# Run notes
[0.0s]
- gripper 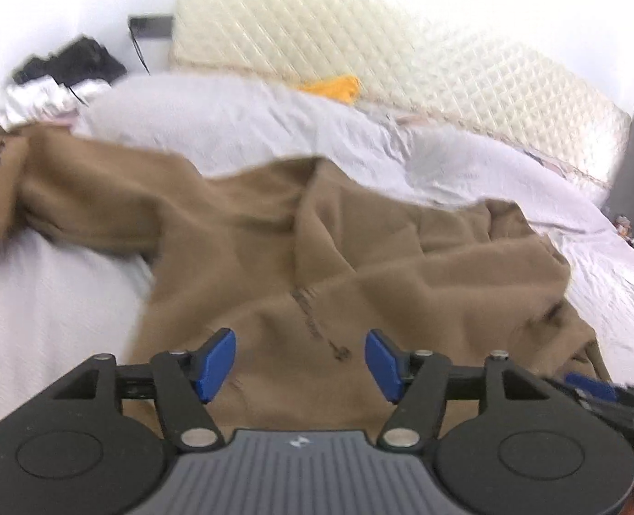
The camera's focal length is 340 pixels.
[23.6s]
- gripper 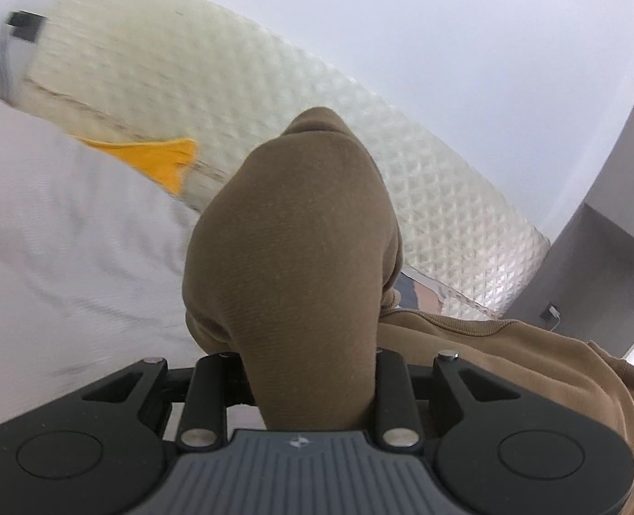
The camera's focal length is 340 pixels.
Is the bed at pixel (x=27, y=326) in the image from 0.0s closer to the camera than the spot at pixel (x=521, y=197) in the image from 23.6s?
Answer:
yes
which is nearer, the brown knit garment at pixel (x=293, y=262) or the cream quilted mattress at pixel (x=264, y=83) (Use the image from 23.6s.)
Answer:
the brown knit garment
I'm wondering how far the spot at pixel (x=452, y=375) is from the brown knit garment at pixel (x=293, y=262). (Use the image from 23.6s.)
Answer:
approximately 0.054 metres
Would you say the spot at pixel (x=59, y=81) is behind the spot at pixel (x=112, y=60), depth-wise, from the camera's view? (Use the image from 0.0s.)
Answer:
no
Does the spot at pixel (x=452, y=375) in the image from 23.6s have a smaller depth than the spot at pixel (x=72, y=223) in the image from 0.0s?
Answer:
yes
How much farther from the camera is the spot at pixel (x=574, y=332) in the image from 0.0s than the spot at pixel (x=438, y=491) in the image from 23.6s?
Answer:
0.306 metres
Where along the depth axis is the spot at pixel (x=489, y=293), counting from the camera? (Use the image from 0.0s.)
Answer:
approximately 0.303 metres
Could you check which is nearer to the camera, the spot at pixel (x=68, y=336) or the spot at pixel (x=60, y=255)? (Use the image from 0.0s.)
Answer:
the spot at pixel (x=68, y=336)
